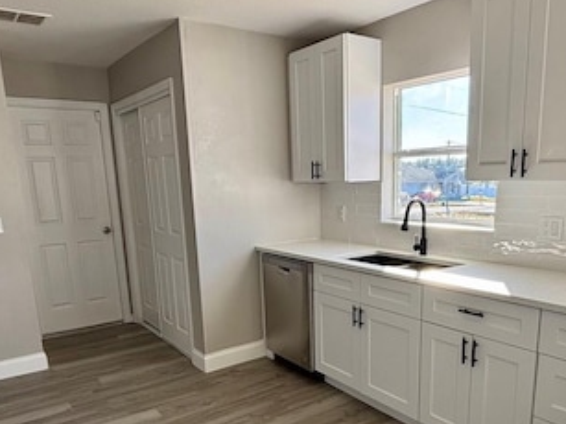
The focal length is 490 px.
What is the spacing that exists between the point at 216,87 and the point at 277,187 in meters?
0.85

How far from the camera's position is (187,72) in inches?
139

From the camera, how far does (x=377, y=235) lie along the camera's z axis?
3639 mm

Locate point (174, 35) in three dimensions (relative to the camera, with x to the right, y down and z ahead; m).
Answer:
(-0.72, -1.16, 3.62)

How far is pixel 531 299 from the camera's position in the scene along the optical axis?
197cm

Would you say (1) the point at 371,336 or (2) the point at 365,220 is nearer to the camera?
(1) the point at 371,336

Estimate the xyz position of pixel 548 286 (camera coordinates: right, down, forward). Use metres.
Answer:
(1.25, 0.36, 2.19)

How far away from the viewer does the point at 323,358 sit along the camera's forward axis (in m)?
3.26

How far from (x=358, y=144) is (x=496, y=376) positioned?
1870 millimetres

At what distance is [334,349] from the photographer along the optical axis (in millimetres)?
3149

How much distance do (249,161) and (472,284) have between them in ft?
6.68

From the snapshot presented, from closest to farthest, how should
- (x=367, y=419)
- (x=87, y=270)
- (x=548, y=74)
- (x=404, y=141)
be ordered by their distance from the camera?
(x=548, y=74)
(x=367, y=419)
(x=404, y=141)
(x=87, y=270)

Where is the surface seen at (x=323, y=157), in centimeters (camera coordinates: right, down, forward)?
(31, -36, 360)

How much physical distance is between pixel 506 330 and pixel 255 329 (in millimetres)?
2212

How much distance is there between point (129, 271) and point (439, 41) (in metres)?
3.61

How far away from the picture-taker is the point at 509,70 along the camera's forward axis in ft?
7.82

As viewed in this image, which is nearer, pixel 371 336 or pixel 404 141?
pixel 371 336

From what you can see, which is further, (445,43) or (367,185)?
(367,185)

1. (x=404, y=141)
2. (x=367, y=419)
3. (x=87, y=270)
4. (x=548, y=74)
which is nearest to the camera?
(x=548, y=74)

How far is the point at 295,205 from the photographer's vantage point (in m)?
4.06

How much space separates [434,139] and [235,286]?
5.90 ft

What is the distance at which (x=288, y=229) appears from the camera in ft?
13.2

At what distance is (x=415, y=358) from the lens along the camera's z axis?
255cm
